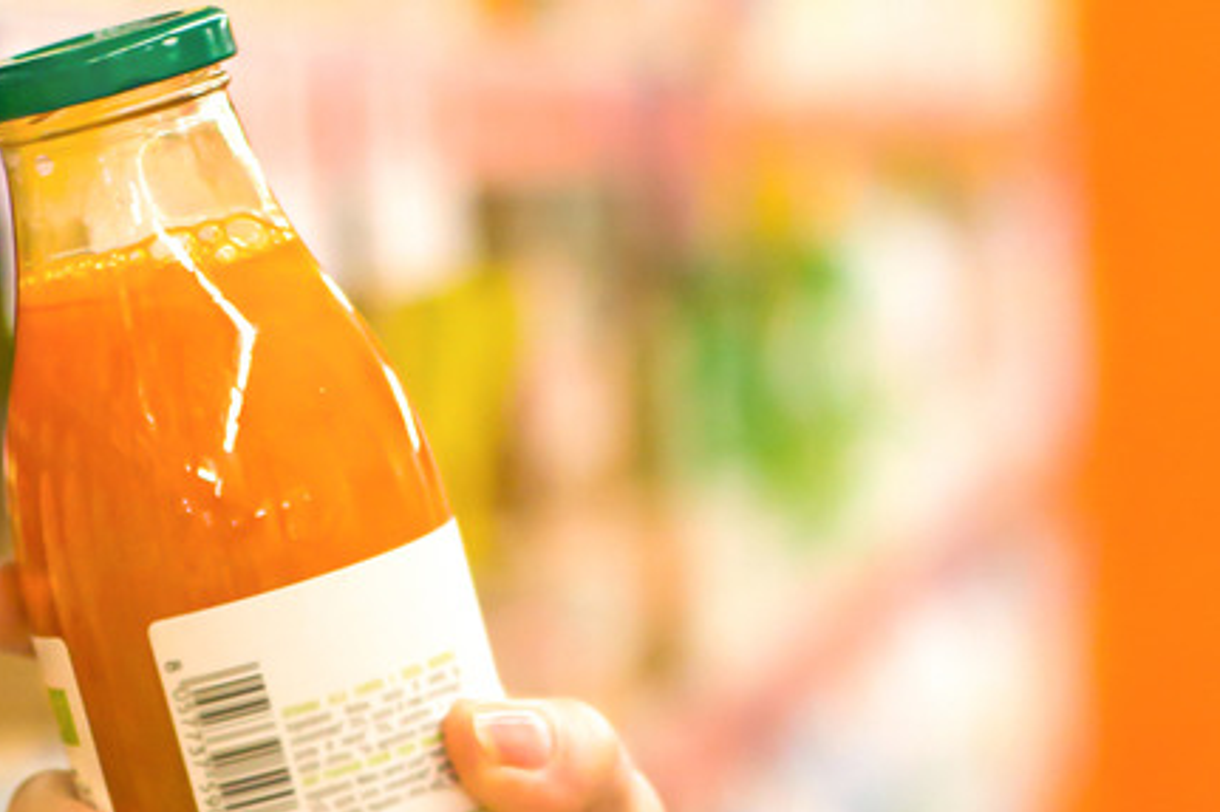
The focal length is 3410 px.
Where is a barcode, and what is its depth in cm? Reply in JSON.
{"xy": [242, 765], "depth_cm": 57.9}
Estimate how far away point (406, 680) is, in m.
0.58
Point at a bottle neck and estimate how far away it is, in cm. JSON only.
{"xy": [128, 174], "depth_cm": 60.3}
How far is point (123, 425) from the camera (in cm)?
59.1
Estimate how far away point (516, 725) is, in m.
0.59
